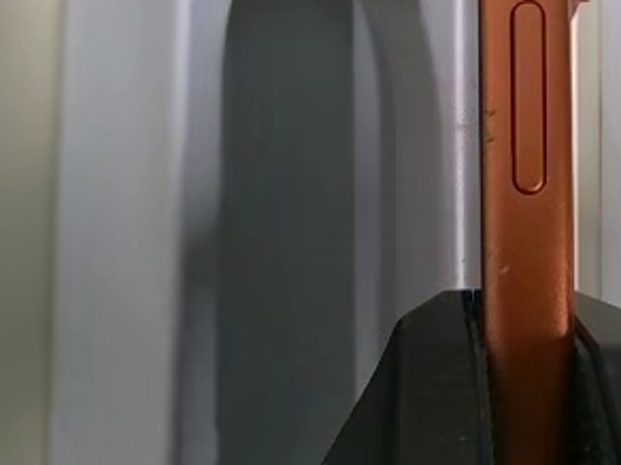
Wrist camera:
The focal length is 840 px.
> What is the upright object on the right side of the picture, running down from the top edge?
It looks like an orange phone seen from its edge.
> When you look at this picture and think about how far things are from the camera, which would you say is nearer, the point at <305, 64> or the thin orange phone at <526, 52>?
the thin orange phone at <526, 52>
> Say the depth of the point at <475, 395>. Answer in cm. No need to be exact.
7 cm
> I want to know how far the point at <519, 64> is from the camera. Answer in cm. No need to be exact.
8 cm
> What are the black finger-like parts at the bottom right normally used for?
Gripping and holding objects.
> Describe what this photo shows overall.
A slim orange object that looks like a phone seen edge-on stands upright on the right, with black gripper fingers around its lower part. Behind it are blurry grey and whitish vertical panels, with a darker grey band in the middle.
